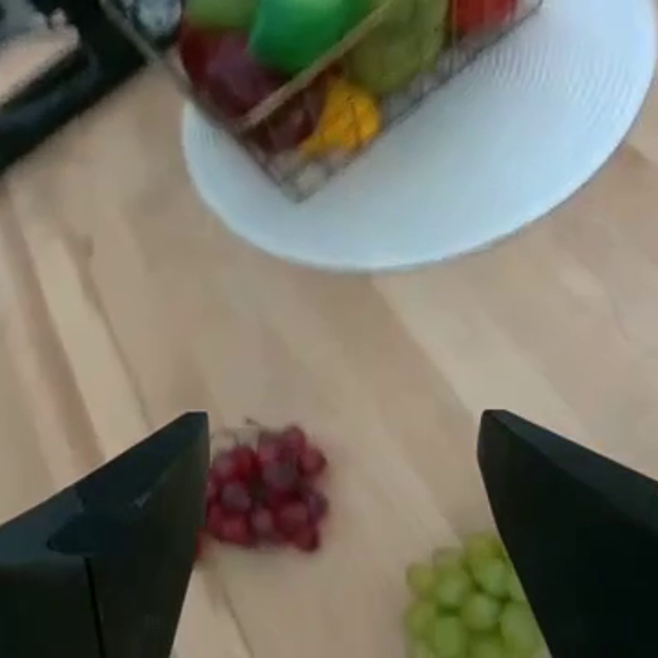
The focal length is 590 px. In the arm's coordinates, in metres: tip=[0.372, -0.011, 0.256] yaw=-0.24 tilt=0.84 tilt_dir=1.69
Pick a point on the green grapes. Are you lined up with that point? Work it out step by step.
Green grapes: pixel (463, 589)
Where the gripper would land if lowered vertically: (470, 535)
Gap right in the picture ≈ -0.006 m
Gap up in the picture ≈ -0.026 m
Picture right, in the arm's axes = (cos(yaw), sin(yaw)) = (cos(-0.24), sin(-0.24)) = (0.971, -0.238)
Picture up, in the arm's axes = (-sin(yaw), cos(yaw)) = (0.238, 0.971)
Move = gap right × picture right + gap up × picture up = -0.006 × (0.971, -0.238) + (-0.026) × (0.238, 0.971) = (-0.012, -0.024) m
New position = tip + move = (0.372, -0.011) + (-0.012, -0.024) = (0.360, -0.035) m
Distance to move = √((-0.012)² + (-0.024)²) = 0.027 m
Lined up (within 0.02 m)? 0.027 ≥ 0.02, so no
